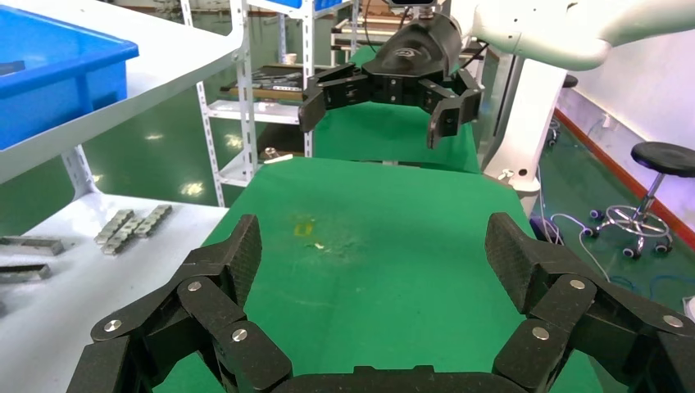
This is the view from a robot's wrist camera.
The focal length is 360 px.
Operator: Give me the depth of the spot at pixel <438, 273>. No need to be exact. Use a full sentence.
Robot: Along the camera's viewing axis, the spot at pixel <438, 273> is 575 mm out.
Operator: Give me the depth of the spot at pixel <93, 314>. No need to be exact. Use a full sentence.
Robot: Along the camera's viewing axis, the spot at pixel <93, 314> is 595 mm out.
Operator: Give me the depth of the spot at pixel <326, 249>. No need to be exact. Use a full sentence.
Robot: Along the camera's viewing axis, the spot at pixel <326, 249> is 604 mm out.
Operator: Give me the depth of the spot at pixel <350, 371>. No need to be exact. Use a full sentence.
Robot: Along the camera's viewing axis, the spot at pixel <350, 371> is 431 mm out.
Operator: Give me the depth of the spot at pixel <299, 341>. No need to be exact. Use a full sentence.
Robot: Along the camera's viewing axis, the spot at pixel <299, 341> is 458 mm out.
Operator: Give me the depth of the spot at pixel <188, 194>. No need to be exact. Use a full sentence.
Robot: Along the camera's viewing axis, the spot at pixel <188, 194> is 2233 mm out.
